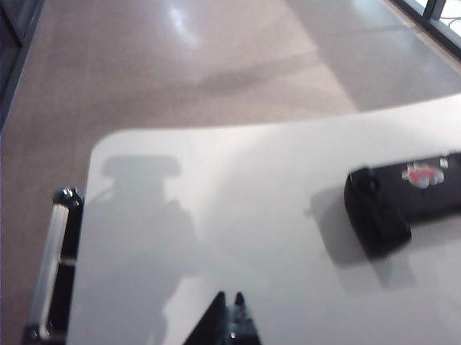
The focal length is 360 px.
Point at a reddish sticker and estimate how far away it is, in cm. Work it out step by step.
Location: (422, 175)
Opposite edges: (401, 174), (443, 177)
Span in pixels = sqrt((443 - 401)**2 + (177 - 174)**2) = 42 px
Physical span ~ 5.1 cm
Depth = focal length * physical span / span in pixels = 360 * 5.1 / 42 = 43.7 cm
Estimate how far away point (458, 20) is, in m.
2.25
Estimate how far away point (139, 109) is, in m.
1.69
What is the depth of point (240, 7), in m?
2.42
